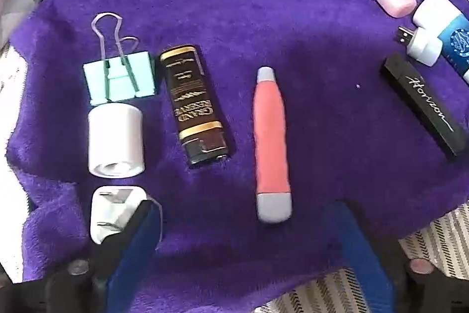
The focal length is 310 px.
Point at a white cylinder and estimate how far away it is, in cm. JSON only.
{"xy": [114, 124], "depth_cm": 14.2}
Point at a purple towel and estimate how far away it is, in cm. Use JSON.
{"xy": [292, 7], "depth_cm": 21.6}
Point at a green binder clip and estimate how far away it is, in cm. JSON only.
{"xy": [123, 77], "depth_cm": 17.0}
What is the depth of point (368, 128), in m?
0.175
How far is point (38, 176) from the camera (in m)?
0.121
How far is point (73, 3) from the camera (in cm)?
18.0
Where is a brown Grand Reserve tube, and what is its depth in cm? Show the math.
Pixel: (200, 131)
Edge pixels: (173, 110), (212, 99)
Apparent size = sqrt((212 - 173)^2 + (110 - 99)^2) = 41 px
Physical size ≈ 2.2 cm
Distance = focal length * physical size / apparent size = 310 * 2.2 / 41 = 16.6 cm
